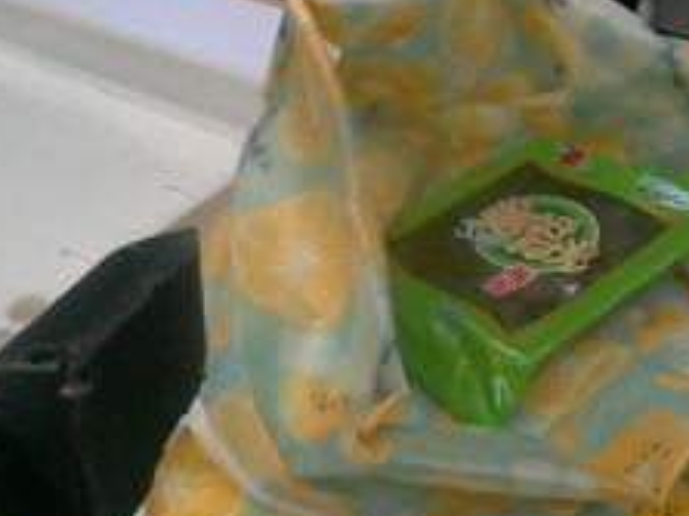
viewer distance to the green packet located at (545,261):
26.2cm
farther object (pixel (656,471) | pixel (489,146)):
Pixel (489,146)
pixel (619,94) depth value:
28.3cm
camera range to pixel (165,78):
40.9cm
